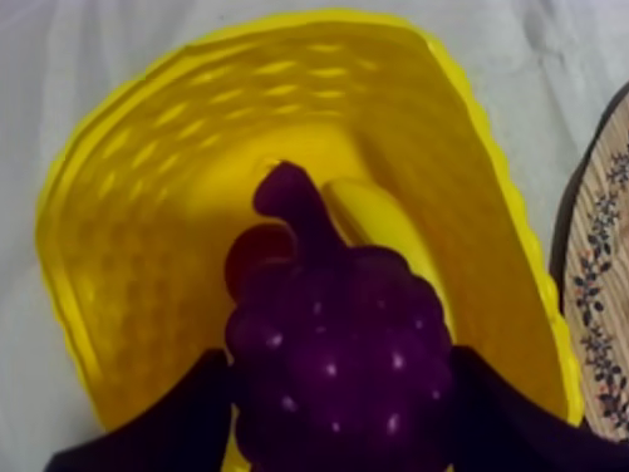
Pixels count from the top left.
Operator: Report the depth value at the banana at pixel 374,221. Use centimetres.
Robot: 24.8 cm.
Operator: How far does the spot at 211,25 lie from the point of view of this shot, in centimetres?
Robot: 30.0 cm.
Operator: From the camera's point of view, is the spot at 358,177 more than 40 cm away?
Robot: No.
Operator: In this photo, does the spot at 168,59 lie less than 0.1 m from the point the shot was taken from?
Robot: No.
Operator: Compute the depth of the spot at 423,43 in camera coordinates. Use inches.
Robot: 6.7 in.
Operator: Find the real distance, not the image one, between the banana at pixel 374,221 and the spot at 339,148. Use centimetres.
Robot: 5.8 cm.
